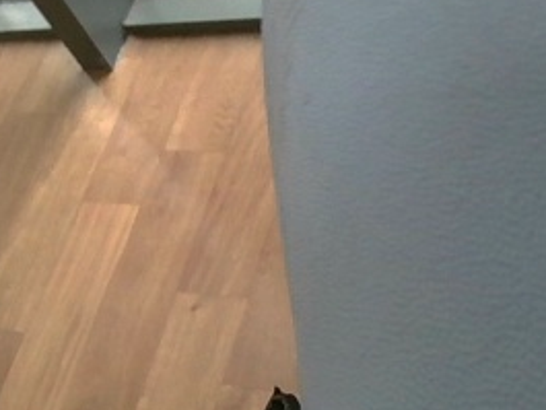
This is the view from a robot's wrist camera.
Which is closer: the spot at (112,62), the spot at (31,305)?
the spot at (31,305)
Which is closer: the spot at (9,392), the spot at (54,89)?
the spot at (9,392)
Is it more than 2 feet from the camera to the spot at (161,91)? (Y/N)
Y
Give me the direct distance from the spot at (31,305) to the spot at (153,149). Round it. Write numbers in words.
one foot
